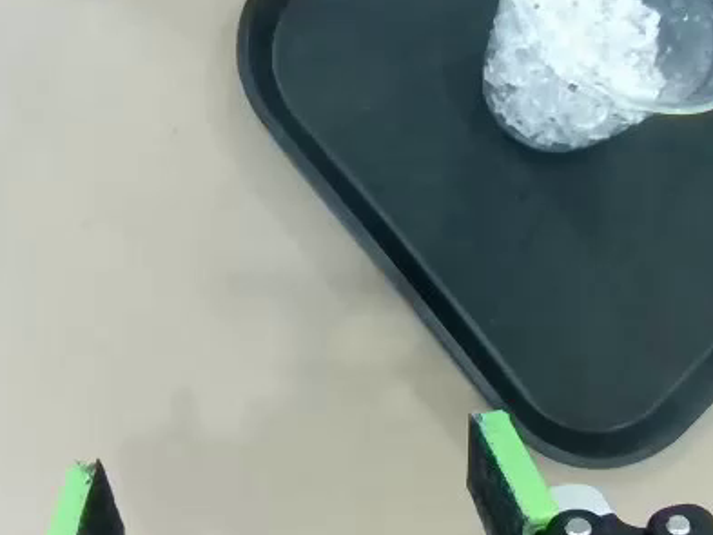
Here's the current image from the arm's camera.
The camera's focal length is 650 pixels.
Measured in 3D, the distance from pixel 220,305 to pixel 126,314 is 4.3 centimetres.
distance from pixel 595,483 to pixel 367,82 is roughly 20.2 centimetres
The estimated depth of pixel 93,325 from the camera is 27.2 centimetres.
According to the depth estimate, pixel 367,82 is 28.0 centimetres from the camera.
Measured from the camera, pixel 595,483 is 26.4 centimetres away.
